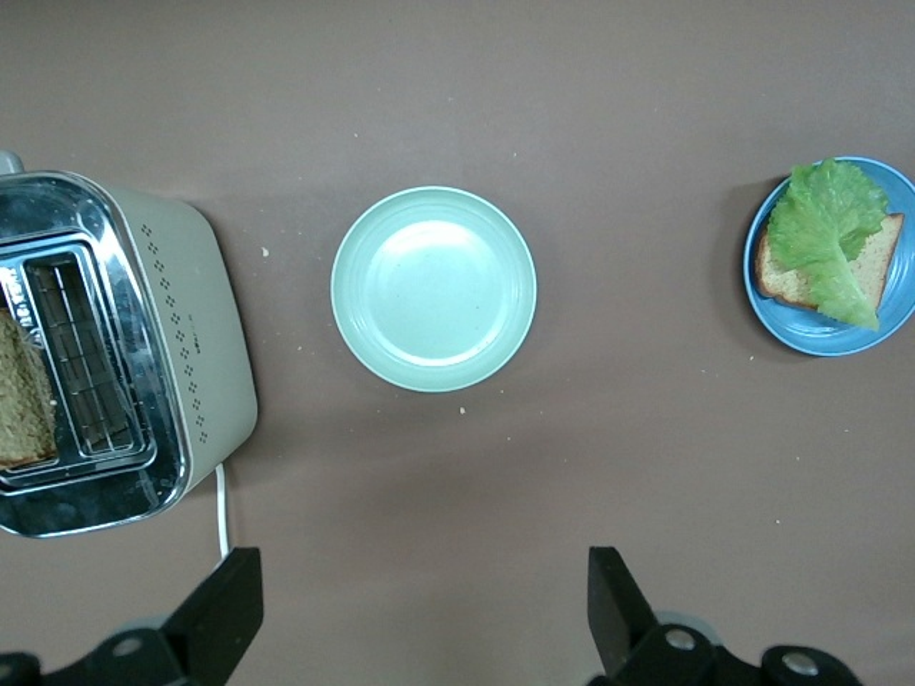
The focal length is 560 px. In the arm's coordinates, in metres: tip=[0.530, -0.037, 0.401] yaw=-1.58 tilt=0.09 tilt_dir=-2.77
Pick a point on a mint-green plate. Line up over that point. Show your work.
Mint-green plate: pixel (433, 279)
Going straight down, the gripper lands at: (438, 343)
Error right in the picture ≈ -0.003 m
Error up in the picture ≈ 0.064 m
Picture right, in the arm's axes = (cos(yaw), sin(yaw)) = (cos(-1.58), sin(-1.58)) = (-0.009, -1.000)
Picture up, in the arm's axes = (-sin(yaw), cos(yaw)) = (1.000, -0.009)
Move = error right * picture right + error up * picture up = -0.003 * (-0.009, -1.000) + 0.064 * (1.000, -0.009) = (0.064, 0.002) m
Goal = tip + move = (0.530, -0.037) + (0.064, 0.002) = (0.594, -0.035) m
Length of the move = sqrt(0.064^2 + 0.002^2) = 0.064 m
Lined up before the move (within 0.02 m)? 0.064 >= 0.02, so no
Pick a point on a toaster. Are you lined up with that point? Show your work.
Toaster: pixel (116, 285)
Going straight down, the gripper lands at: (438, 343)
Error right in the picture ≈ -0.212 m
Error up in the picture ≈ 0.074 m
Picture right, in the arm's axes = (cos(yaw), sin(yaw)) = (cos(-1.58), sin(-1.58)) = (-0.009, -1.000)
Picture up, in the arm's axes = (-sin(yaw), cos(yaw)) = (1.000, -0.009)
Move = error right * picture right + error up * picture up = -0.212 * (-0.009, -1.000) + 0.074 * (1.000, -0.009) = (0.076, 0.211) m
Goal = tip + move = (0.530, -0.037) + (0.076, 0.211) = (0.606, 0.174) m
Length of the move = sqrt(0.076^2 + 0.211^2) = 0.224 m
Lined up (within 0.02 m)? 0.224 >= 0.02, so no
